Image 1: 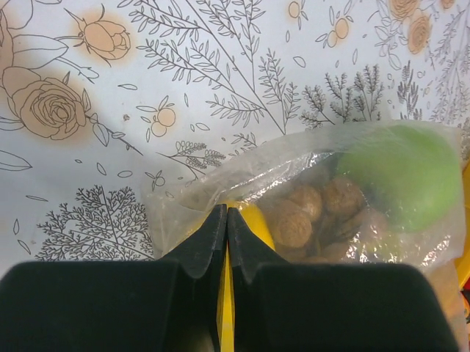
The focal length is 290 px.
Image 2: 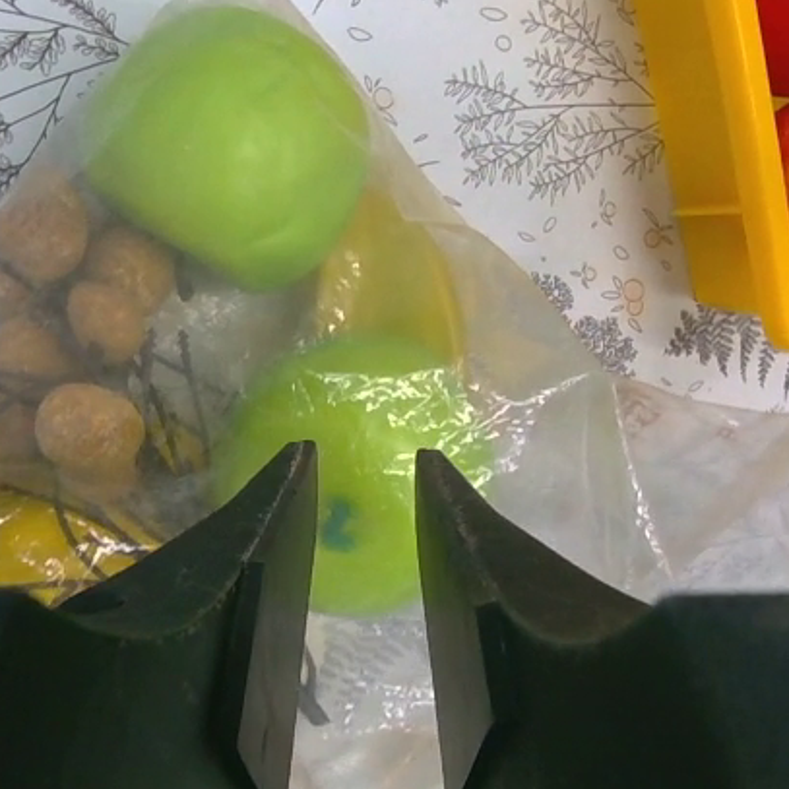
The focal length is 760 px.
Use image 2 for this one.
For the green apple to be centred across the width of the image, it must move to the right.
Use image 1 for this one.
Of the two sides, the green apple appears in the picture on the right.
